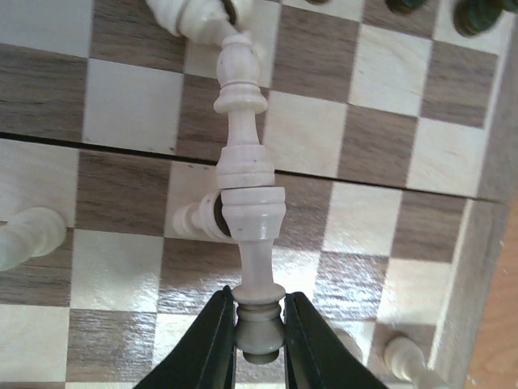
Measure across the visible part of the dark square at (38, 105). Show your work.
Real size ≈ 2.7 cm
Endpoints: (36, 135), (44, 52)
Size in pixels = √((44 - 36)² + (135 - 52)²) = 83 px
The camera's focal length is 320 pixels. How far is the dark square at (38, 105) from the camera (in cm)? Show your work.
Depth = focal length × real size / size in pixels = 320 × 2.7 / 83 = 10.4 cm
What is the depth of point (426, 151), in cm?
12.8
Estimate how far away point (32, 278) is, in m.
0.110
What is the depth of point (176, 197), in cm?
11.4
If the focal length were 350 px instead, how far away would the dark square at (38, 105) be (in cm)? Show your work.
Depth = focal length × real size / size in pixels = 350 × 2.7 / 83 = 11.4 cm
